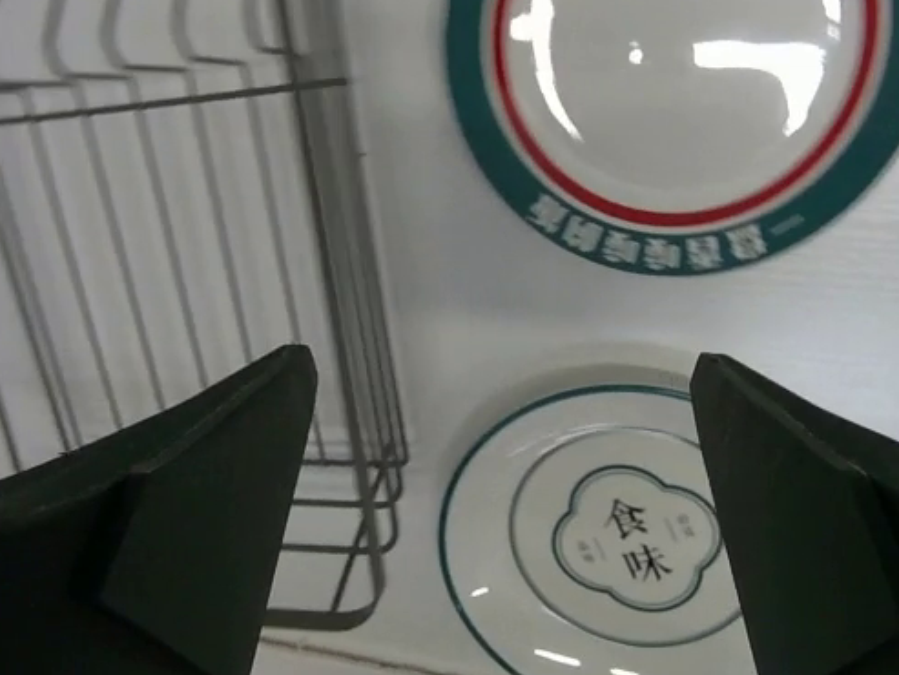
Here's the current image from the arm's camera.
Q1. How far from the tips of my gripper is the red-lined plate seen at x=690, y=37 (cm)? Round it.
A1. approx. 21 cm

Q2. Are my fingertips within 15 cm of the rack seen at x=134, y=181? Return a boolean.
A2. false

Q3. The grey-white plate seen at x=628, y=528: still ahead of the fingertips after they advance 3 cm in the direction they face? Return a boolean.
A3. true

Q4. Work out how far left or right the grey-white plate seen at x=628, y=528 is from the claw. Measure in cm. Round it.
A4. right 6 cm

